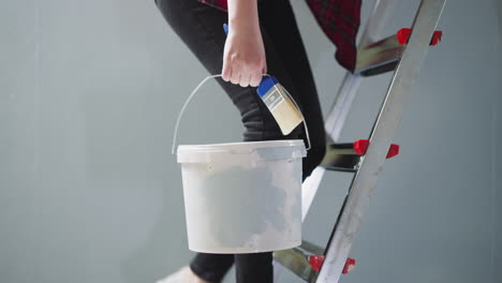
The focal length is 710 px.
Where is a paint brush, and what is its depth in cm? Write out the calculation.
Pixel: (278, 102)
Endpoints: (225, 24), (295, 127)
Size in the image = √((295 - 225)² + (127 - 24)²) = 125 px
Physical size ≈ 24.2 cm
Distance = focal length · physical size / size in the image = 710 · 24.2 / 125 = 137.5 cm
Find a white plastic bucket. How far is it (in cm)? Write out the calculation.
Pixel: (241, 194)
Endpoints: (177, 160), (299, 220)
Size in the image = √((299 - 177)² + (220 - 160)²) = 136 px
Physical size ≈ 26.5 cm
Distance = focal length · physical size / size in the image = 710 · 26.5 / 136 = 138.3 cm
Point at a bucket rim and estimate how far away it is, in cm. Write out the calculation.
Pixel: (240, 146)
Endpoints: (178, 149), (304, 143)
Size in the image = √((304 - 178)² + (149 - 143)²) = 126 px
Physical size ≈ 24.2 cm
Distance = focal length · physical size / size in the image = 710 · 24.2 / 126 = 136.4 cm
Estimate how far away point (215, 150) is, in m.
1.384
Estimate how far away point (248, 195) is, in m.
1.373
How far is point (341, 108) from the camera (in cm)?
186.6
